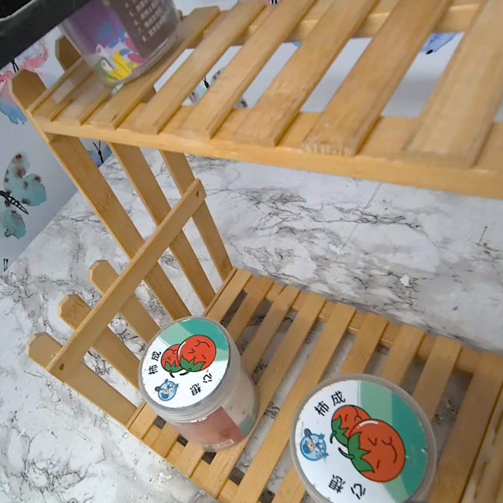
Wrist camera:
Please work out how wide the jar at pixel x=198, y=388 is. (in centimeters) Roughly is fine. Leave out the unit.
8
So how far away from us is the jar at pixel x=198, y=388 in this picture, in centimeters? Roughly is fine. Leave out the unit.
30
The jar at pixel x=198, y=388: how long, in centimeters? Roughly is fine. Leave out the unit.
11
